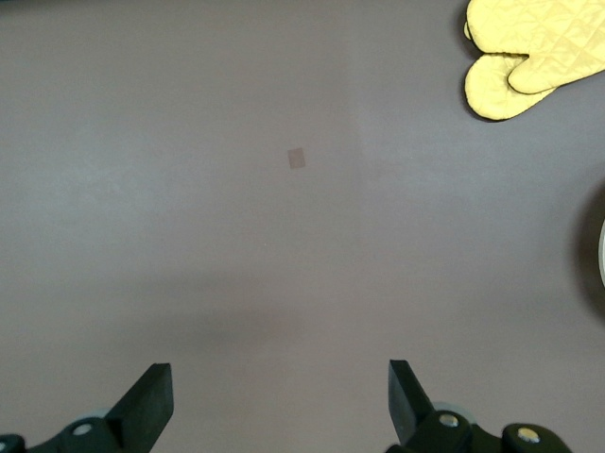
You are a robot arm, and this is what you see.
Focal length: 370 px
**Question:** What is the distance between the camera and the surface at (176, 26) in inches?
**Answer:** 22.2

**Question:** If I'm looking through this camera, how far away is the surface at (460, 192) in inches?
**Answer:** 21.8

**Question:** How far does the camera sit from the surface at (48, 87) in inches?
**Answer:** 22.9

